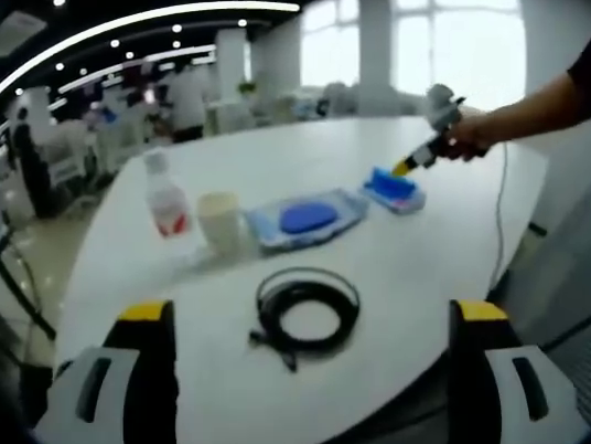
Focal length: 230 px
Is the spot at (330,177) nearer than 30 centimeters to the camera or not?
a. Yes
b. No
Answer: b
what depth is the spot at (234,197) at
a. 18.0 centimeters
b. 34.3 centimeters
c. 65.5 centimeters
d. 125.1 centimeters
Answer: b
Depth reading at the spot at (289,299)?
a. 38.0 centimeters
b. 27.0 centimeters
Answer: b
